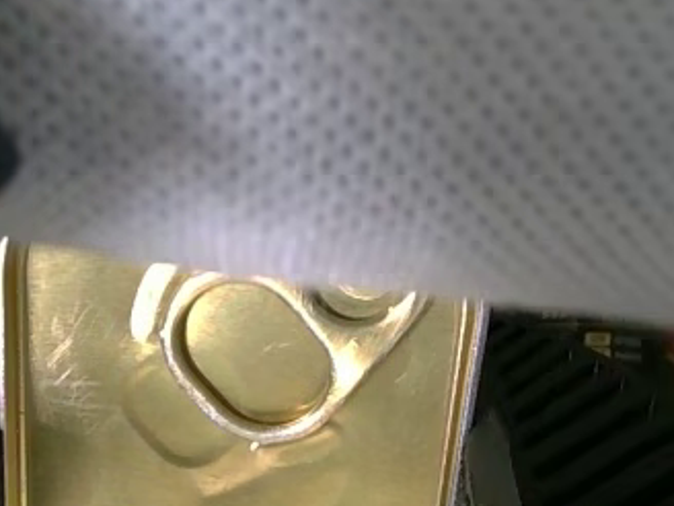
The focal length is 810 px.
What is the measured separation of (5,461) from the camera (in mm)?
92

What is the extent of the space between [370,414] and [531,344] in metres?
0.024

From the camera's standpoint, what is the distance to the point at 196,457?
94 millimetres

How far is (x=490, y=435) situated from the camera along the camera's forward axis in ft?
0.291

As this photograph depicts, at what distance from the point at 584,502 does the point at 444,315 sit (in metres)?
0.025

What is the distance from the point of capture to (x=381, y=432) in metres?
0.093

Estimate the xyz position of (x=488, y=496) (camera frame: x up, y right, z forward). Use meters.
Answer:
(-0.024, 0.015, 0.081)

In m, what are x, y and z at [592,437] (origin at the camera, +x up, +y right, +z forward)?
(-0.020, 0.027, 0.086)

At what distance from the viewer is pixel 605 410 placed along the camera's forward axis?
89 mm

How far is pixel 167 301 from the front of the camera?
0.090m

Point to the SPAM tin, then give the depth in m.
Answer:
[227,490], 0.094 m

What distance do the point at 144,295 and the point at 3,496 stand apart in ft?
0.099

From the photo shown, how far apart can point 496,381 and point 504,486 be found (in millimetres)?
18

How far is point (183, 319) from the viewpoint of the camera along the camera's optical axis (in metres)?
0.091

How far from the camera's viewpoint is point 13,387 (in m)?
0.091
